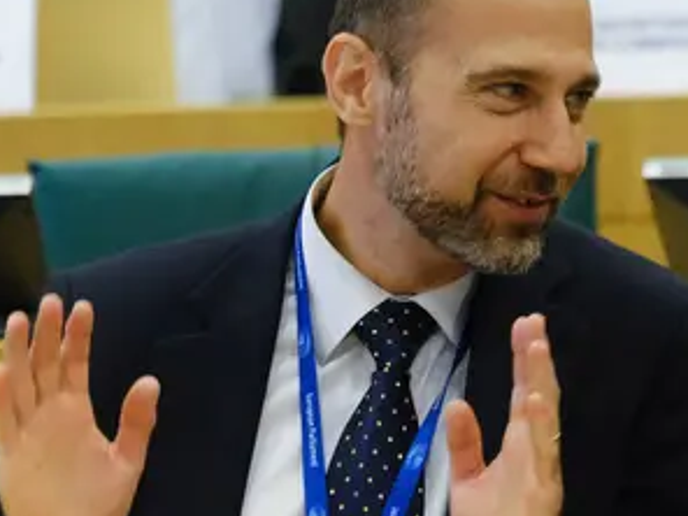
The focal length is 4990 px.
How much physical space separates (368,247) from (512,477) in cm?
69

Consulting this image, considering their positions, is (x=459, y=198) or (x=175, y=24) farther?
(x=175, y=24)

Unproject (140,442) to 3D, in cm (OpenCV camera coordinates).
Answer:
(-18, 16, 431)

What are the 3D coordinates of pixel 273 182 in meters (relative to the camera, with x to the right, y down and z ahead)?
(-0.10, -0.11, 7.19)

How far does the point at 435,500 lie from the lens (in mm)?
4565

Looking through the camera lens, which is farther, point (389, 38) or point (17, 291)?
point (17, 291)

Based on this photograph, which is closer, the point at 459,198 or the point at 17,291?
the point at 459,198

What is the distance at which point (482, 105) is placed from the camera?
15.1 ft

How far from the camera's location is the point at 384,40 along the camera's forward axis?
4783mm

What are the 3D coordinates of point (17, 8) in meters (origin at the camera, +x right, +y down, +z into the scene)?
(-0.58, -0.44, 8.85)

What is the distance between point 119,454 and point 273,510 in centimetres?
36

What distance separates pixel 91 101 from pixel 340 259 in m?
4.55

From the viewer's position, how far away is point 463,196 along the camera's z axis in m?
4.59

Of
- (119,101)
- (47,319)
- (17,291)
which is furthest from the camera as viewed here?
(119,101)

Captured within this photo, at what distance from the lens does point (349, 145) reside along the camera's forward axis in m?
4.89

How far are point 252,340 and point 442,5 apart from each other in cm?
37

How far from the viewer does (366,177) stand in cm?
483

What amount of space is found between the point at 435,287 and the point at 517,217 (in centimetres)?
23

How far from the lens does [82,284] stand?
4.86 metres

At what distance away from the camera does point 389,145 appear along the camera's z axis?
476cm

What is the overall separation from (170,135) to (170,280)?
3.49m

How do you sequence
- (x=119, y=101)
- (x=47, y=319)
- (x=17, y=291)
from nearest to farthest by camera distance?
(x=47, y=319) → (x=17, y=291) → (x=119, y=101)

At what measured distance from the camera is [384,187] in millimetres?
4754
